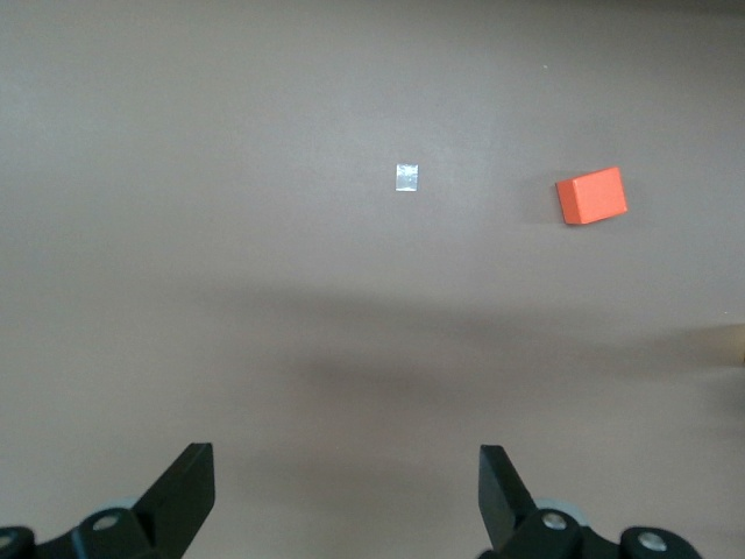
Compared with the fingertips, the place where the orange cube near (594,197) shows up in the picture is higher.
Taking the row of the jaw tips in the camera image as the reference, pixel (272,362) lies above it.
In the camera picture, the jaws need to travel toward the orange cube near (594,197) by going up.
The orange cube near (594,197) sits 18.6 inches from the camera.
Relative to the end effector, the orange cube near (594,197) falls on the right.
